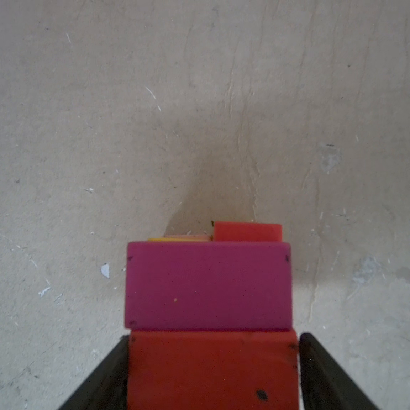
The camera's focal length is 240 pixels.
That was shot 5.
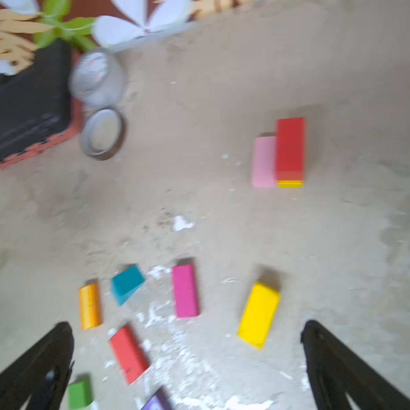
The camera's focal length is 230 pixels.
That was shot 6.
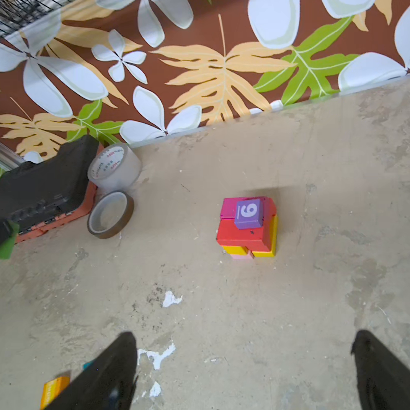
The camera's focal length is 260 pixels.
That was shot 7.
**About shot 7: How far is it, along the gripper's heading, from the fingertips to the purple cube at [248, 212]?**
About 20.0 centimetres along the axis.

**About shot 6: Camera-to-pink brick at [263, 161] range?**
The depth is 29.9 centimetres.

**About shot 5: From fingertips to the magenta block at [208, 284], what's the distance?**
2.7 centimetres in a straight line.

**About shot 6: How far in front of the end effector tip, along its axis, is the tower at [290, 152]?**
19.2 centimetres.

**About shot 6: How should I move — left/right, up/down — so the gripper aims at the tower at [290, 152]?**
Just 11.9 centimetres to the right and 1.9 centimetres up.

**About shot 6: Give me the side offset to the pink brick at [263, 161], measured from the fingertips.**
Probably 10.3 centimetres to the right.

